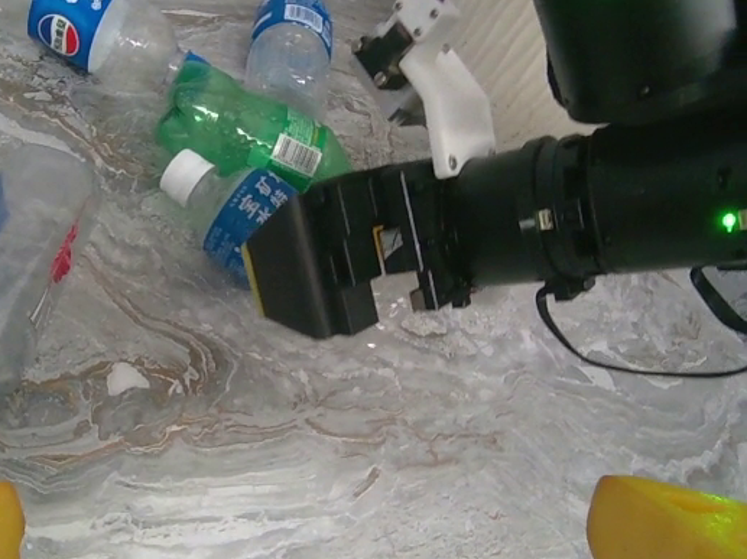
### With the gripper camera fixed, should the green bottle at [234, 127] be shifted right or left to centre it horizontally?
right

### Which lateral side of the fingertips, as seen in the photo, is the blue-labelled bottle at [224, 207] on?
left

